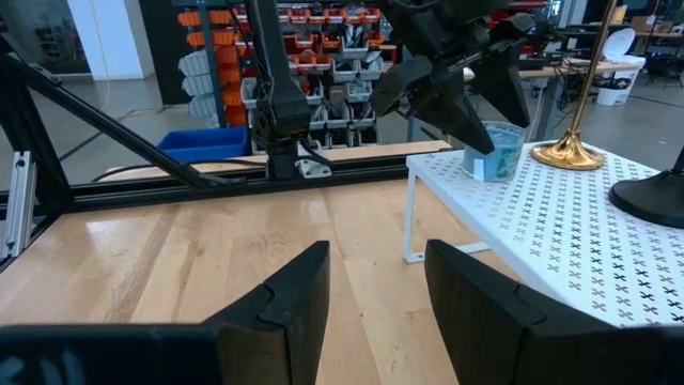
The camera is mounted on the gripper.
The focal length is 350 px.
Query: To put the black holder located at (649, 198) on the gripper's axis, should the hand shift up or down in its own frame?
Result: down
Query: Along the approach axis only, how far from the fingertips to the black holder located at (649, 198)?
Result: 5.8 inches
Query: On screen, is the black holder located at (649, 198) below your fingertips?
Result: no
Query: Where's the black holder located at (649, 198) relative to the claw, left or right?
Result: right
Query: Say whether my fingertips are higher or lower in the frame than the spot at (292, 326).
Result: higher
